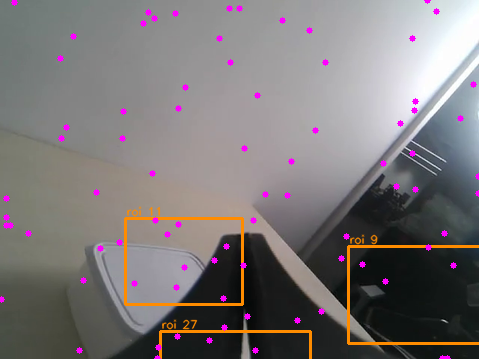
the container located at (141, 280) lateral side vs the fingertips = left
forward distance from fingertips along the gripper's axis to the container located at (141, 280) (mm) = 232
